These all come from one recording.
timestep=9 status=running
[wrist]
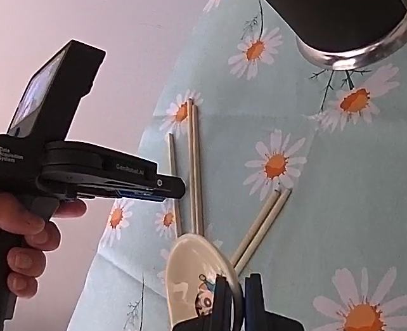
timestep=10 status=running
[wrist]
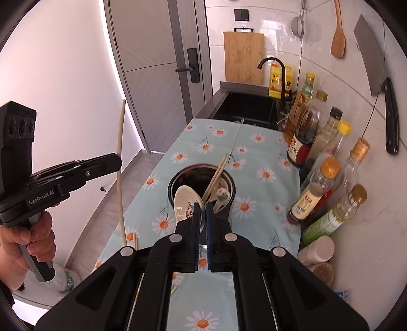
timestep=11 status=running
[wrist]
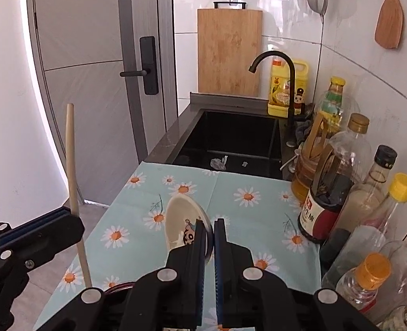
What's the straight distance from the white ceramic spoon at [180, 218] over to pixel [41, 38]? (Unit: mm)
1479 mm

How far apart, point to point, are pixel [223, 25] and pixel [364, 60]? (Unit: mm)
584 mm

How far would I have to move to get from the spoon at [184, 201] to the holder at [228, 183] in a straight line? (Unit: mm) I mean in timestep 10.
129 mm

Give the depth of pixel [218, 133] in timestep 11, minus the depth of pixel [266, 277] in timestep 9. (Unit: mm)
762 mm

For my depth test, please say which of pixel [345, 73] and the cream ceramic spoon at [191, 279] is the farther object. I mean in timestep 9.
pixel [345, 73]

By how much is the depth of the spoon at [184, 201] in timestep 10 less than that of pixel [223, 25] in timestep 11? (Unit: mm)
683 mm

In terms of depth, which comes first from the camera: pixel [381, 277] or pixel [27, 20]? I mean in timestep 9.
pixel [381, 277]

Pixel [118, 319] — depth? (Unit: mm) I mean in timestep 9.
345 mm

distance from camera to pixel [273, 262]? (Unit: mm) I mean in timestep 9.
253 mm

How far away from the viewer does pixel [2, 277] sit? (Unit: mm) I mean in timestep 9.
213 mm

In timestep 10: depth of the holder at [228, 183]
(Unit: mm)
252 mm

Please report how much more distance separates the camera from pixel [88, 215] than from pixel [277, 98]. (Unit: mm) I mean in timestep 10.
417 mm

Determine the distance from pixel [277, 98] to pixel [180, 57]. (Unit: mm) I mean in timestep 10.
749 mm

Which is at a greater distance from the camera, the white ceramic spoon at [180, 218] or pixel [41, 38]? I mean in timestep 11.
pixel [41, 38]

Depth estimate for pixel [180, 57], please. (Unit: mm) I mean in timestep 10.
932 mm

